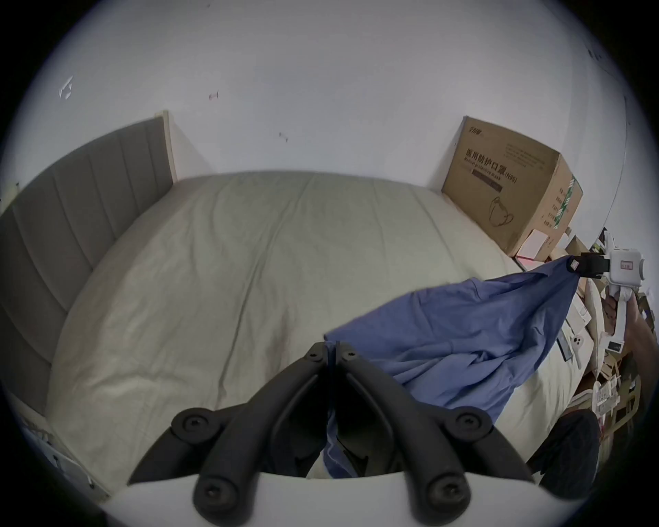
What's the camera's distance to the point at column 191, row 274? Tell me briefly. The depth of the point at column 191, row 274 is 13.5 in.
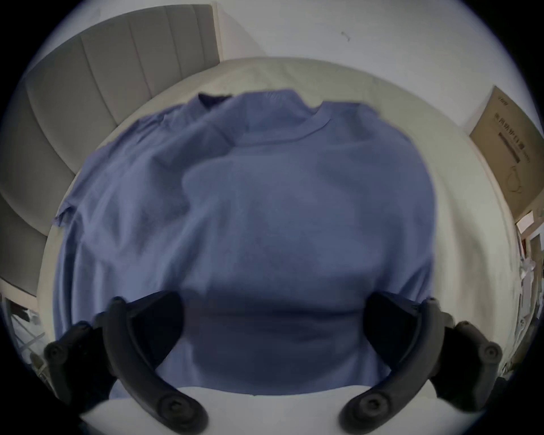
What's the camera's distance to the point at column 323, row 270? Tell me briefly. The depth of the point at column 323, row 270 is 3.1 in.
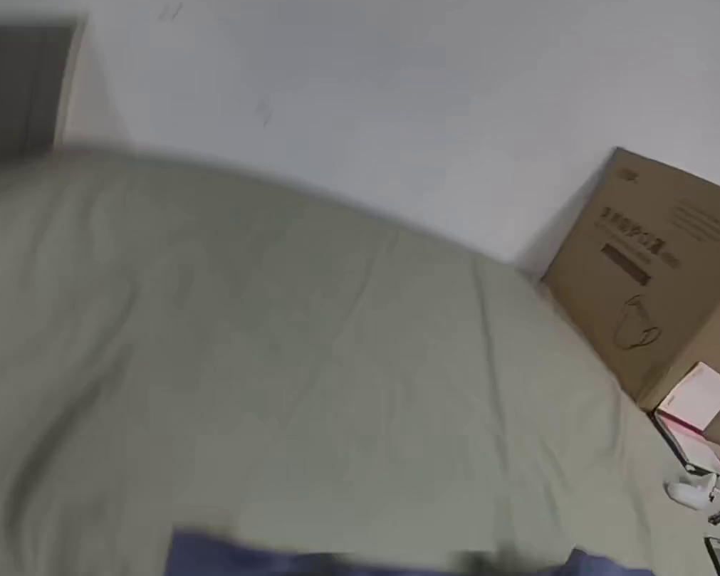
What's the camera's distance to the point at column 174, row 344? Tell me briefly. The depth of the point at column 174, row 344 is 14.6 in.
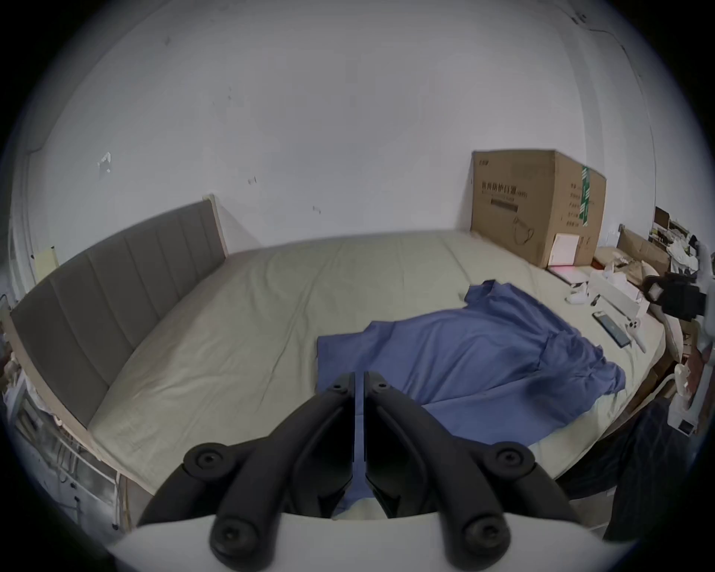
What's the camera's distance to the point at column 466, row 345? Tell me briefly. The depth of the point at column 466, row 345 is 14.7 in.
